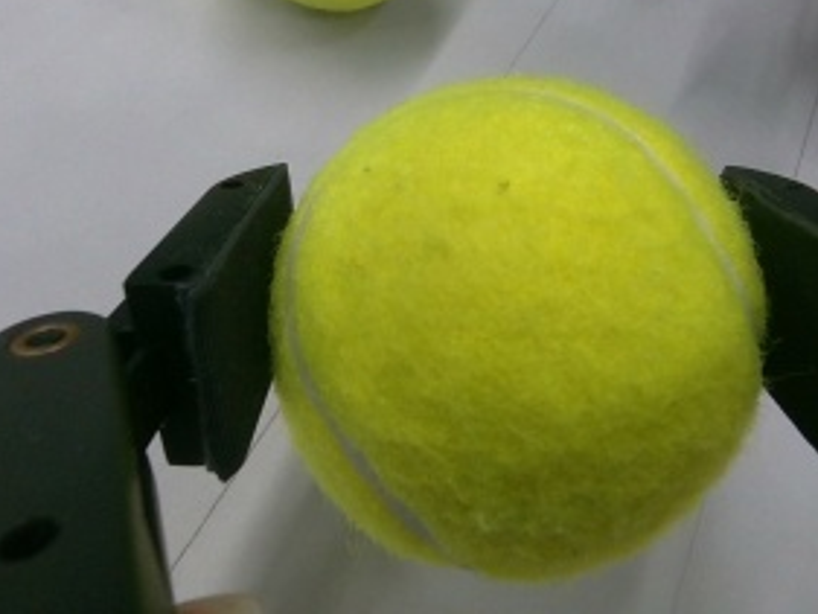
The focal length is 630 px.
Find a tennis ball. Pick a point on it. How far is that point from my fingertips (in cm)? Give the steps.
Where the fingertips would meet: pixel (490, 237), depth ≈ 10.8 cm
Tennis ball: pixel (516, 327), depth ≈ 7.1 cm
Ahead = object depth - fingertip depth = 7.1 - 10.8 = -3.7 cm
Right of the fingertips ≈ 0.1 cm
Down from the fingertips ≈ 1.2 cm
Straight-line distance = sqrt(ahead^2 + right^2 + down^2) = sqrt((-3.7)^2 + 0.1^2 + 1.2^2) = 3.9 cm
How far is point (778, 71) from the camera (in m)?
0.218
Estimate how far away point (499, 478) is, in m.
0.072
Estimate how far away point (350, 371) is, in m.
0.076
